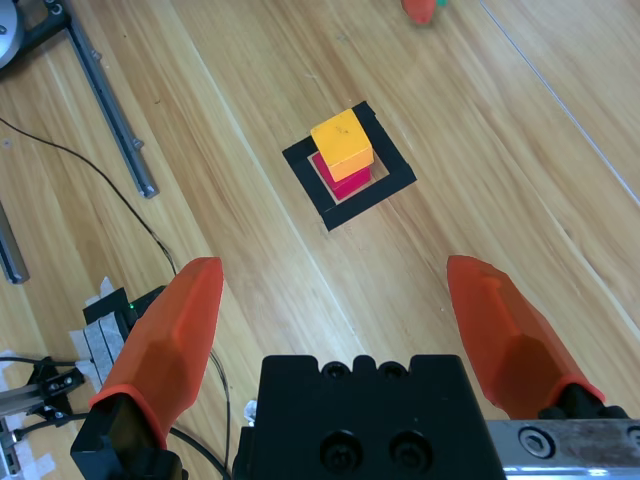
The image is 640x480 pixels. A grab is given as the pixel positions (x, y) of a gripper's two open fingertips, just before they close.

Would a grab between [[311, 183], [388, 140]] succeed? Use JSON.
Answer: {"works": true}

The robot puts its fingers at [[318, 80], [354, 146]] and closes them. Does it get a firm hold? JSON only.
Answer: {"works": false, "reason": "finger_hits_object"}

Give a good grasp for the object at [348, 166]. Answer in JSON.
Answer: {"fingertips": [[315, 169], [375, 136]]}

